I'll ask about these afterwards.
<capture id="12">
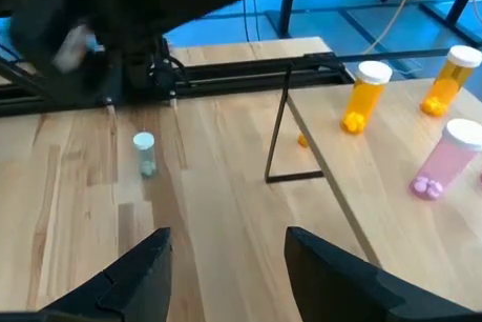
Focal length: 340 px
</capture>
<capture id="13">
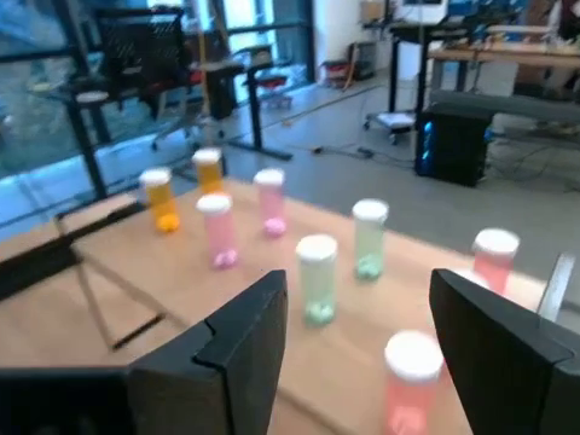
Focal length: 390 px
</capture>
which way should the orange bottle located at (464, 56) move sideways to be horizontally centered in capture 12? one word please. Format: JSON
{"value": "left"}
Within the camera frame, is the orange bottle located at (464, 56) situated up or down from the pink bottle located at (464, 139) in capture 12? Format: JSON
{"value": "up"}
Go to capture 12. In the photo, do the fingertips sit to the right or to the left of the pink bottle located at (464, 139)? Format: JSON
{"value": "left"}
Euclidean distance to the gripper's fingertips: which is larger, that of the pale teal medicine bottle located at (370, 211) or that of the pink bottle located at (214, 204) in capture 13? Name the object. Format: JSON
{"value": "pink bottle"}
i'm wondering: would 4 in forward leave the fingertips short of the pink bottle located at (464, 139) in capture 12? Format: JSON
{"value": true}
